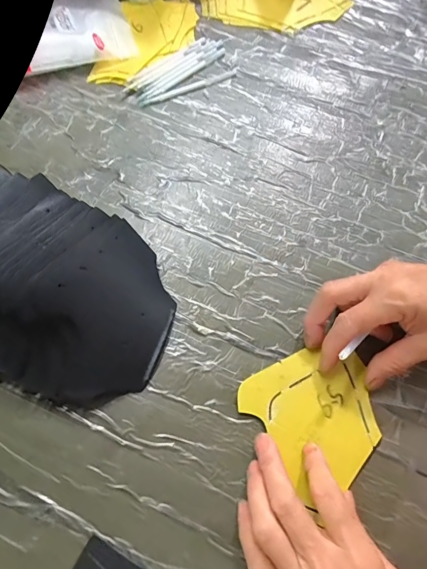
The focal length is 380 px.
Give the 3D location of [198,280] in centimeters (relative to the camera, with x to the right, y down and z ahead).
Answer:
(-1.3, -0.3, 33.6)

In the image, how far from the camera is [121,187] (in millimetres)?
368

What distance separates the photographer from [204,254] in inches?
13.55

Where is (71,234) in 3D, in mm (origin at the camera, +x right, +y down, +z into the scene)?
(-110, -38, 294)

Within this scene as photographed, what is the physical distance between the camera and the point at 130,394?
300mm

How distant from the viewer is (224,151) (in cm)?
38.5

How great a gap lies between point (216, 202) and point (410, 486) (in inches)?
11.03

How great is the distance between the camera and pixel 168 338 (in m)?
0.316

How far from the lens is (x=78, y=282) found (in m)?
0.281

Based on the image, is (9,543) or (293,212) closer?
(9,543)

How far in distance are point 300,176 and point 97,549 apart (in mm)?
351

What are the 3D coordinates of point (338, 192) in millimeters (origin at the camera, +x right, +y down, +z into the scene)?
(122, -89, 368)

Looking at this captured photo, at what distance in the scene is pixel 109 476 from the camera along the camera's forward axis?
27.9 centimetres

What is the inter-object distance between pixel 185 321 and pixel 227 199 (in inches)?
4.97

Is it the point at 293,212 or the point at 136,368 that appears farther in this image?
the point at 293,212

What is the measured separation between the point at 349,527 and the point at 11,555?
22.5cm

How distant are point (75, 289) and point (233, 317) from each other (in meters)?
0.129

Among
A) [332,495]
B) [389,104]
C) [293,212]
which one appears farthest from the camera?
[389,104]

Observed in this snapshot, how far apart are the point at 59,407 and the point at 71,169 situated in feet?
0.738

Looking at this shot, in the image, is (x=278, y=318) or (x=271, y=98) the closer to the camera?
(x=278, y=318)

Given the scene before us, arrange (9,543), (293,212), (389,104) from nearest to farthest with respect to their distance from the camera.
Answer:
(9,543) < (293,212) < (389,104)

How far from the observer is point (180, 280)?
1.100 feet

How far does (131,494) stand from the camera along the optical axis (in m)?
0.275
